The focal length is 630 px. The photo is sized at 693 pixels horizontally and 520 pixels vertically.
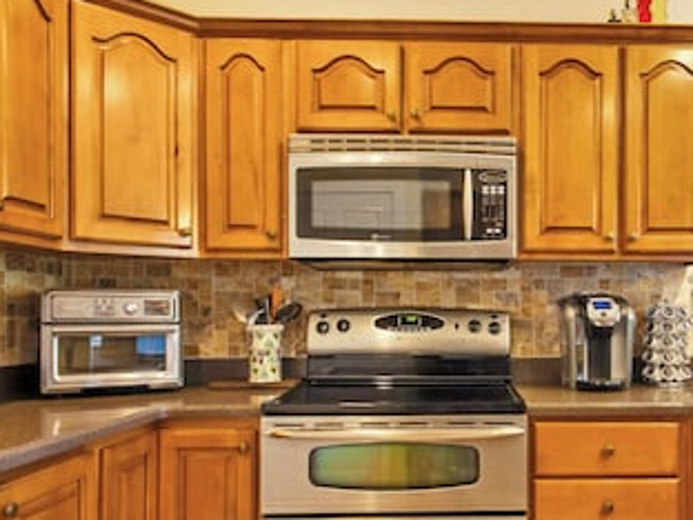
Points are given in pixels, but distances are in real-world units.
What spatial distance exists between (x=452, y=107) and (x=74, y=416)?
58.2 inches

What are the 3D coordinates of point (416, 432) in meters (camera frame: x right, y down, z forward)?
(0.21, 0.50, 1.80)

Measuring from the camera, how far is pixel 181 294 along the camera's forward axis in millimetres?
2465

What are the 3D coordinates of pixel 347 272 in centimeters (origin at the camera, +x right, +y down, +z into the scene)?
(2, 5, 250)

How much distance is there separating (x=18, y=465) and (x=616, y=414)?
148cm

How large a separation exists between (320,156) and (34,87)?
2.62 ft

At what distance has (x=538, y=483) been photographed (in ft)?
5.78

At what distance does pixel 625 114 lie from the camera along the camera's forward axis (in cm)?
211

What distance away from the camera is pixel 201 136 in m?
2.37

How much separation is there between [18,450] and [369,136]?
4.48 feet

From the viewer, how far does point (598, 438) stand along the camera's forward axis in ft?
5.71

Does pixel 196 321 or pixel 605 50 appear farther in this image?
pixel 196 321

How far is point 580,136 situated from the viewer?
214 cm

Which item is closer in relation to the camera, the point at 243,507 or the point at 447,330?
the point at 243,507

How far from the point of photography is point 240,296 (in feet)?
8.50

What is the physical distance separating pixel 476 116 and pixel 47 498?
1.64m

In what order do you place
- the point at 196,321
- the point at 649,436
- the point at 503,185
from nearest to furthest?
the point at 649,436
the point at 503,185
the point at 196,321

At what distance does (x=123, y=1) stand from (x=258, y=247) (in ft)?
2.83

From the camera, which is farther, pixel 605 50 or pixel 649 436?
pixel 605 50

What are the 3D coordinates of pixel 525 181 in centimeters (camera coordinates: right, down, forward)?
(63, -27, 215)

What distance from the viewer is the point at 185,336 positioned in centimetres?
259

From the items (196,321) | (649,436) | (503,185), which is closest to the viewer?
(649,436)

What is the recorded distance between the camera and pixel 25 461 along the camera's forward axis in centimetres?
145
